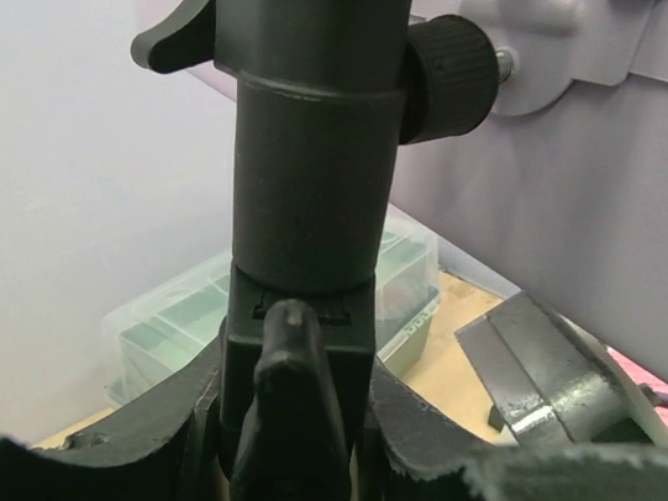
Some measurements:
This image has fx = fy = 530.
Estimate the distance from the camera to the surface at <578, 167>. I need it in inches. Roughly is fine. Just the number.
4
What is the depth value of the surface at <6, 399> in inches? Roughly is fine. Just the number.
24
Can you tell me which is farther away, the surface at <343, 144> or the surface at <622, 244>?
surface at <622, 244>
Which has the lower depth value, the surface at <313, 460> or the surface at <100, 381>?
surface at <313, 460>
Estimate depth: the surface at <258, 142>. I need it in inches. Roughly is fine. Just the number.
3
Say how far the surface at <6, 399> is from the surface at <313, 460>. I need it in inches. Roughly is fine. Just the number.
27
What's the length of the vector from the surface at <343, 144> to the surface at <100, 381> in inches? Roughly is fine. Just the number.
28
